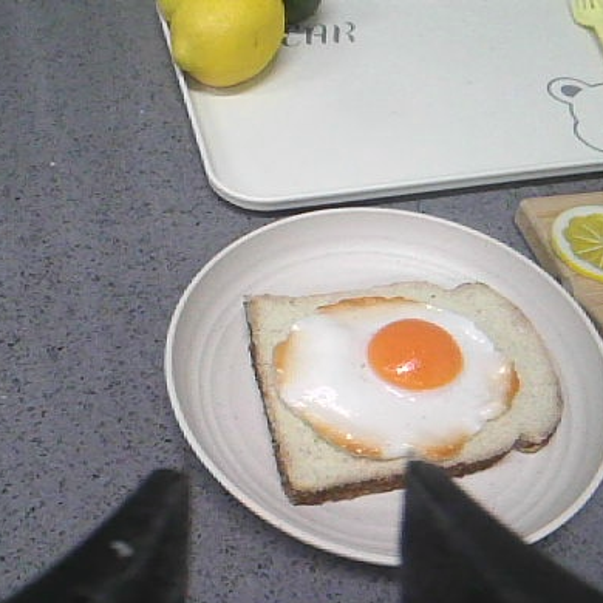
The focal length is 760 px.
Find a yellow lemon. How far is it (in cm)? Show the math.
Pixel: (224, 39)
Opposite edges: (172, 43), (280, 43)
Span in pixels = 280 − 172 = 108 px
Physical span ≈ 7.1 cm
Distance = focal length × physical span ÷ span in pixels = 760 × 7.1 ÷ 108 = 50.0 cm
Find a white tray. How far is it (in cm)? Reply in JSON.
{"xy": [410, 96], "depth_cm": 52.2}
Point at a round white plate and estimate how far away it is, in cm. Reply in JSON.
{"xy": [336, 248], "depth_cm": 40.1}
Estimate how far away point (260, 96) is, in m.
0.51
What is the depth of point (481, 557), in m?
0.09
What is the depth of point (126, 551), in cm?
8.9
